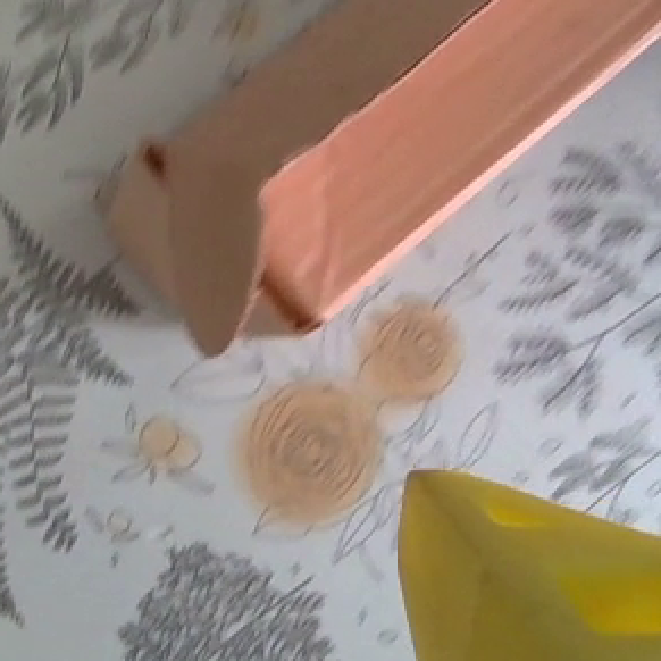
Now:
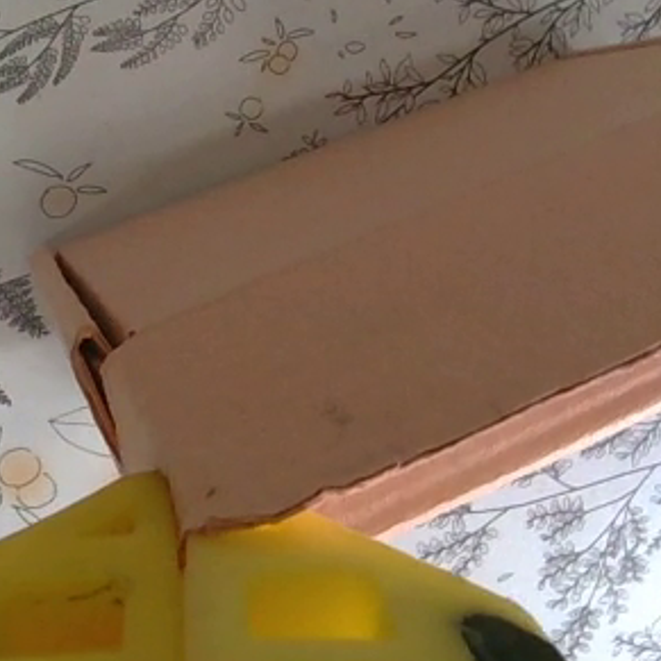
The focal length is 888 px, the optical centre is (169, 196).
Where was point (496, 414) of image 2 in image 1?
[453, 39]
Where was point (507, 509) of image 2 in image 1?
[601, 336]
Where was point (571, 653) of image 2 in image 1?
out of view
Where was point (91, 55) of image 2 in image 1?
[94, 69]
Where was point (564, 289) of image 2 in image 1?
out of view
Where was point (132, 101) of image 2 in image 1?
[140, 94]
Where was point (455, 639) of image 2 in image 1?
on the gripper
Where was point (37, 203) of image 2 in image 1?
[93, 202]
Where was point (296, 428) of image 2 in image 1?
[321, 112]
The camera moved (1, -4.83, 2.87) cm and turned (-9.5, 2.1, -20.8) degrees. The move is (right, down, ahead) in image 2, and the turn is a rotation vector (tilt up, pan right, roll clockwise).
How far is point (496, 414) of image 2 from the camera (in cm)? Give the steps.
In image 1: (453, 39)
Lens distortion: small
With the camera's turn undone = (453, 39) rotated by (9.5, -2.1, 20.8) degrees = (492, -2)
Disparity in y = -2 − 414 = -416 px
Pixels from centre = -2 − 196 = -198 px
Depth = (focal length × move down − pixels from centre × move ahead) / disparity = (888 × (-4.83) − (-198) × 2.87) / (-416) = (-4289.04 − (-568.26)) / (-416) = -3720.78 / (-416) = 8.9 cm
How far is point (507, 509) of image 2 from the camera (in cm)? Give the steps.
In image 1: (601, 336)
Lens distortion: small
With the camera's turn undone = (601, 336) rotated by (9.5, -2.1, 20.8) degrees = (503, 322)
Disparity in y = 322 − 509 = -187 px
Pixels from centre = 322 − 196 = 126 px
Depth = (focal length × move down − pixels from centre × move ahead) / disparity = (888 × (-4.83) − 126 × 2.87) / (-187) = (-4289.04 − 361.62) / (-187) = -4650.66 / (-187) = 24.9 cm
